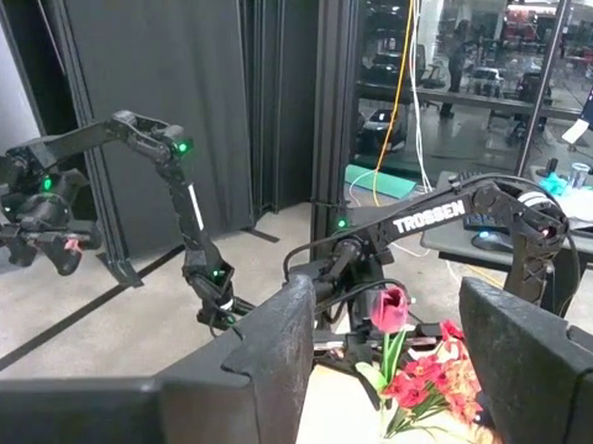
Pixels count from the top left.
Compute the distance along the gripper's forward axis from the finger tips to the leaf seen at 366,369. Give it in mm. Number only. 303
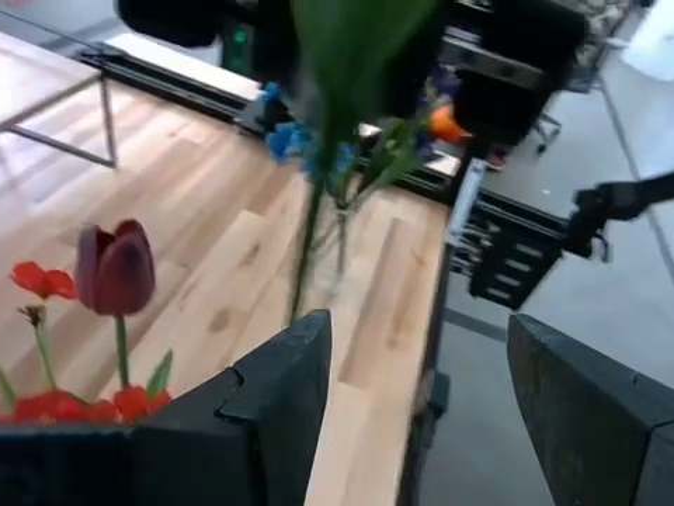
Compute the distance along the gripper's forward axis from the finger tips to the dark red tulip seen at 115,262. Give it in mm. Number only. 98
